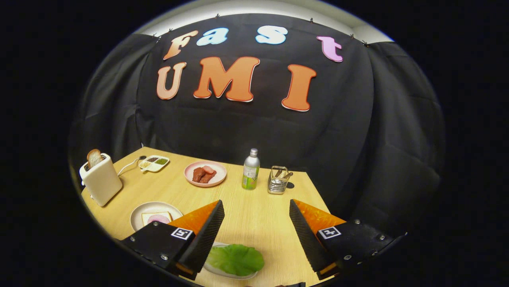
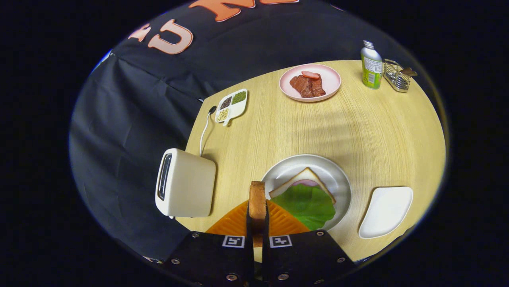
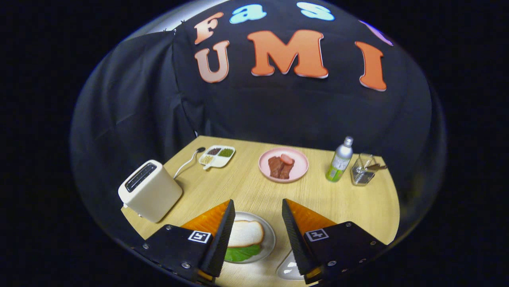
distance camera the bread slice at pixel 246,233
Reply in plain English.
The bread slice at pixel 246,233 is at a depth of 10.2in.

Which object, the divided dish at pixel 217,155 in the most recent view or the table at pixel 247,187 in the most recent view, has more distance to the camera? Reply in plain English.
Of the divided dish at pixel 217,155 in the most recent view and the table at pixel 247,187 in the most recent view, the one farther from the camera is the divided dish.

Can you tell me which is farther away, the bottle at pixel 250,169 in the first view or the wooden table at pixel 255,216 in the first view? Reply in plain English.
From the camera's viewpoint, the farther of the bottle at pixel 250,169 in the first view and the wooden table at pixel 255,216 in the first view is the bottle.

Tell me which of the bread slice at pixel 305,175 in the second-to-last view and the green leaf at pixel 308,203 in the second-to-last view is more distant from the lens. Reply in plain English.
Depth comparison of the bread slice at pixel 305,175 in the second-to-last view and the green leaf at pixel 308,203 in the second-to-last view: the farther is the bread slice.

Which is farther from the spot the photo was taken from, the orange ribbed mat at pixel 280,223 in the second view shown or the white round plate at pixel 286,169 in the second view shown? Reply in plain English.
From the camera's viewpoint, the farther of the orange ribbed mat at pixel 280,223 in the second view shown and the white round plate at pixel 286,169 in the second view shown is the white round plate.

